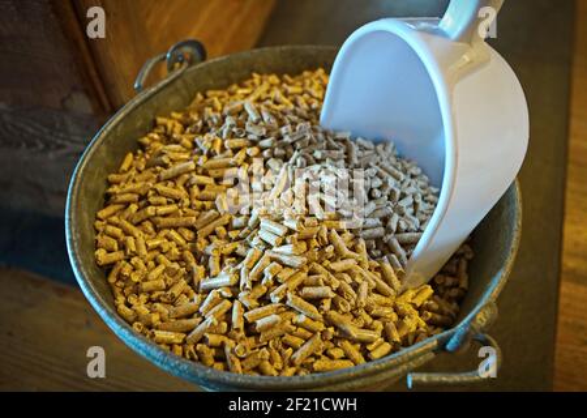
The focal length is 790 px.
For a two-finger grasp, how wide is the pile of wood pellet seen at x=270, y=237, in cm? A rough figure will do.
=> 21
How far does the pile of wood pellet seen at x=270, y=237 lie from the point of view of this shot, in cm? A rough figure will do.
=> 44
